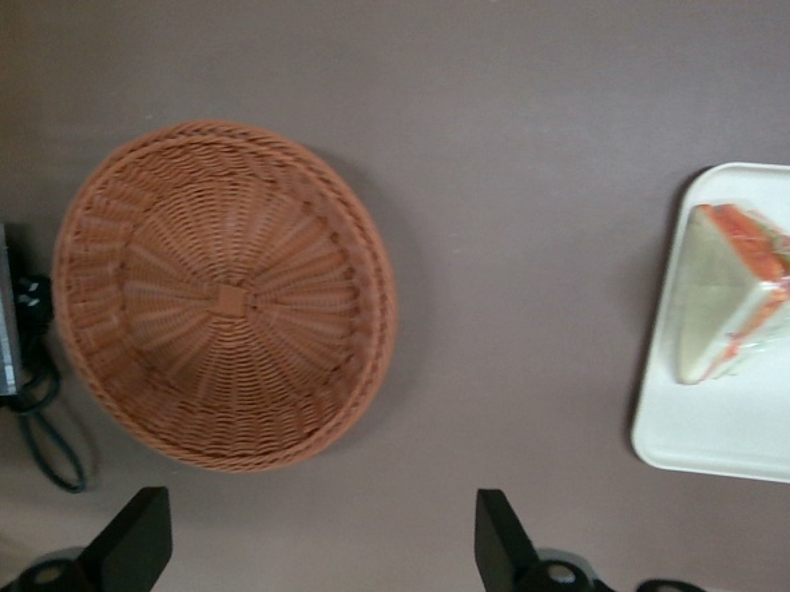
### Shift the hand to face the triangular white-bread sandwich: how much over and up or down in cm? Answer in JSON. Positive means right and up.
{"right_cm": 27, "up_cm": 4}

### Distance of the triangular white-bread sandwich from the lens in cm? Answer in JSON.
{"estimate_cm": 36}

